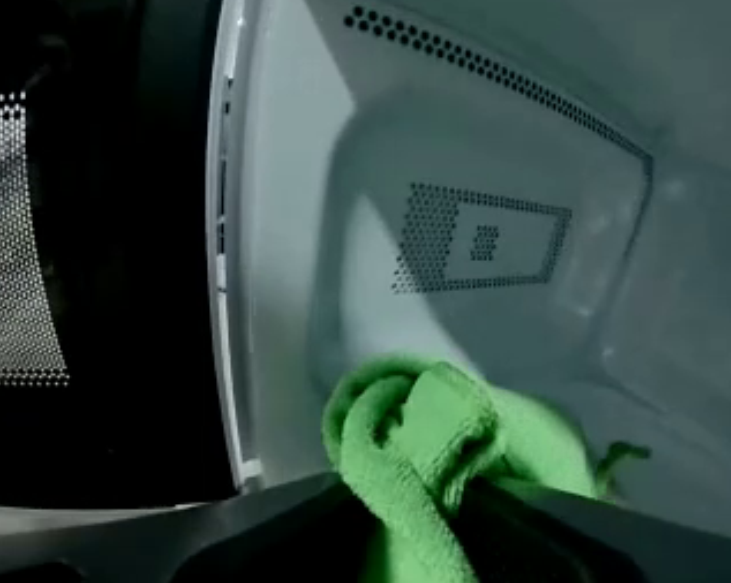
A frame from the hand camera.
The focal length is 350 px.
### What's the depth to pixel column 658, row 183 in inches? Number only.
7.4

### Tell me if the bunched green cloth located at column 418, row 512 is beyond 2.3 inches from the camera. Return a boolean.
true

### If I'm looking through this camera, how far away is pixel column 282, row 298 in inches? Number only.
4.8

